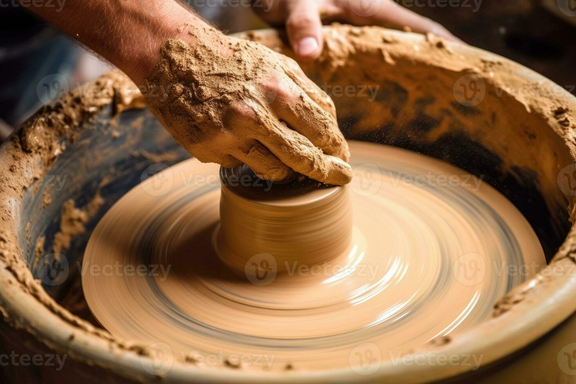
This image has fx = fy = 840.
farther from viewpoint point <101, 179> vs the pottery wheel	Point <101, 179>.
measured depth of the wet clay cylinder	57 cm.
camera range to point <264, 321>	56 cm.
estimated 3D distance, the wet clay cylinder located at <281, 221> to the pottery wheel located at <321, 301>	6 cm.
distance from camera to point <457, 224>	65 cm.
